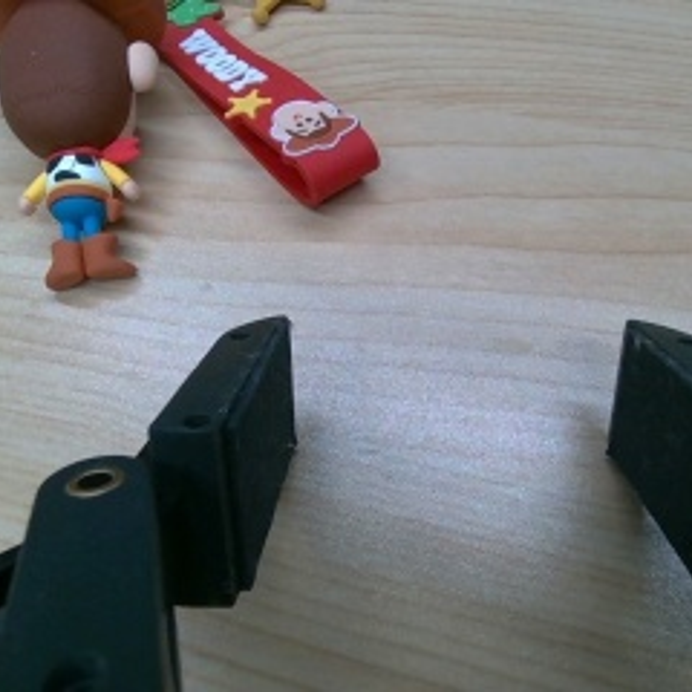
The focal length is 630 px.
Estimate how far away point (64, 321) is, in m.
0.120
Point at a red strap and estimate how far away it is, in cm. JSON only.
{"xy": [307, 139], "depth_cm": 12.5}
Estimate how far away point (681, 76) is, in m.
0.156
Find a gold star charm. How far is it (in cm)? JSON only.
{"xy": [243, 105], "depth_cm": 13.4}
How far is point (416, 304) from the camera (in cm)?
12.3
